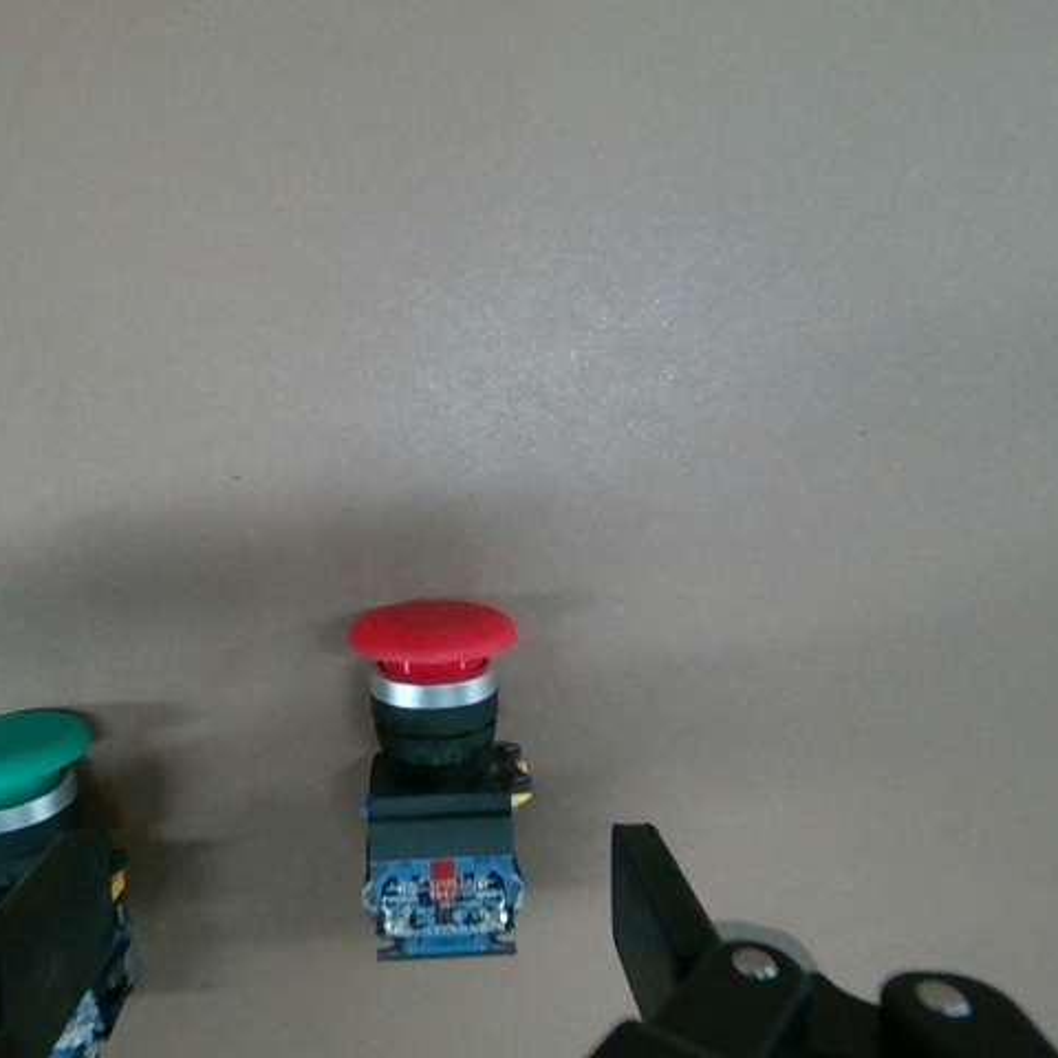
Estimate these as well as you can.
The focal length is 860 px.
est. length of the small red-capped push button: 3.8 centimetres
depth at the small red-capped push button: 19.4 centimetres
